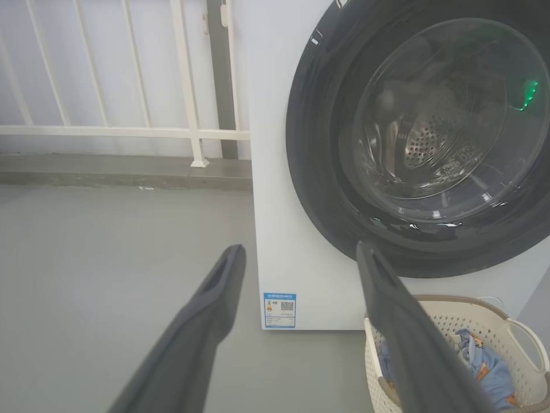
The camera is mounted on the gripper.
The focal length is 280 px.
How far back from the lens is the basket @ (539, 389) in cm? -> about 38 centimeters
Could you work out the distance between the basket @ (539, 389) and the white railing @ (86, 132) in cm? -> about 152 centimeters
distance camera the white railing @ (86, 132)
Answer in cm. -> about 119 centimeters
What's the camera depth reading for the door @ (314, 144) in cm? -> about 38 centimeters
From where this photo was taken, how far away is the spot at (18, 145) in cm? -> about 133 centimeters
